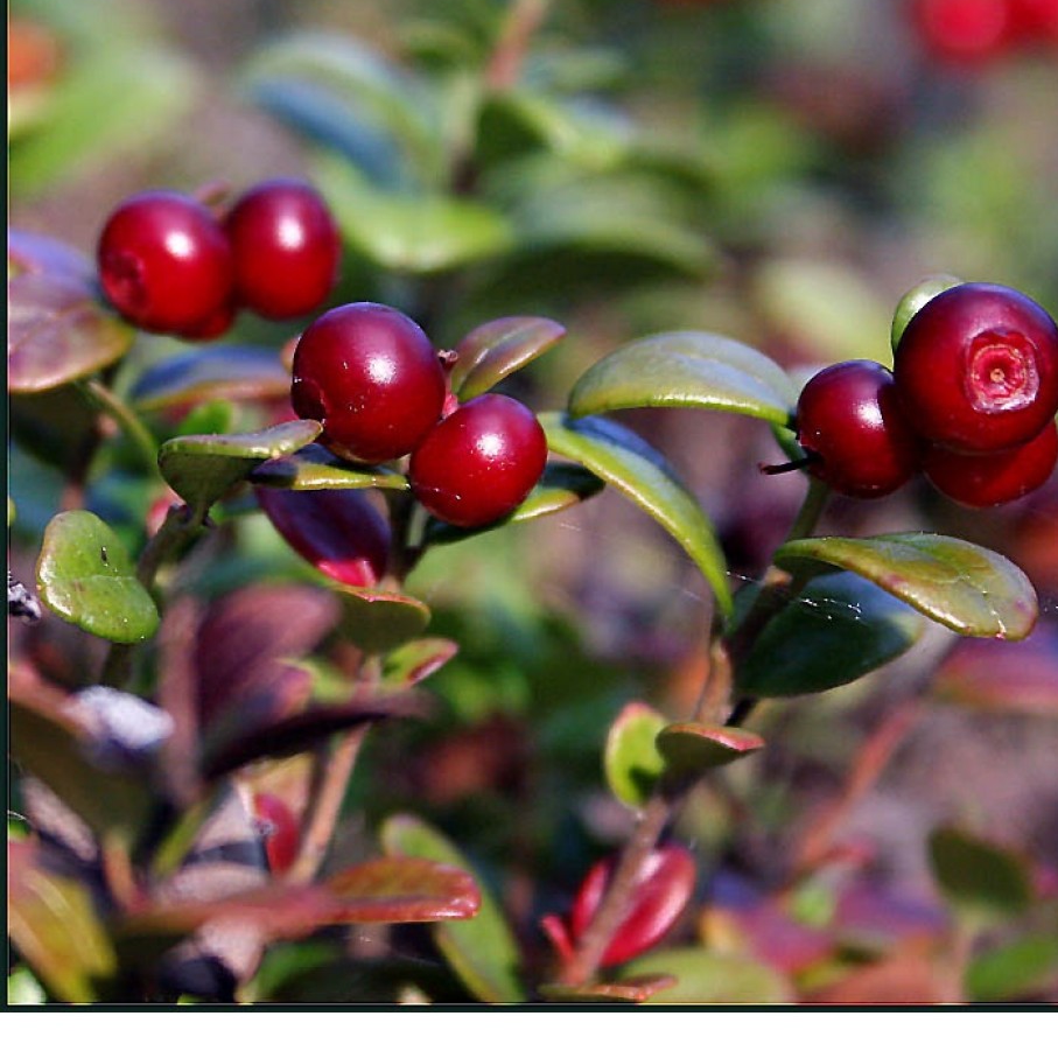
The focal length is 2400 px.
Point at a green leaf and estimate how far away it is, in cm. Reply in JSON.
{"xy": [930, 579], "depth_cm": 11.9}
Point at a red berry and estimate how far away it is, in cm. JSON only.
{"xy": [981, 369], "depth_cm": 12.0}
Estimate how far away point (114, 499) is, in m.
0.163
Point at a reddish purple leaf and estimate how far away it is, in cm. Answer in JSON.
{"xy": [1032, 678], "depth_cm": 18.1}
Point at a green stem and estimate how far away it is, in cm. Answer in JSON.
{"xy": [124, 420], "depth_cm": 14.7}
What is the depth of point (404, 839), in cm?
14.8
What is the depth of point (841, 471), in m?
0.125
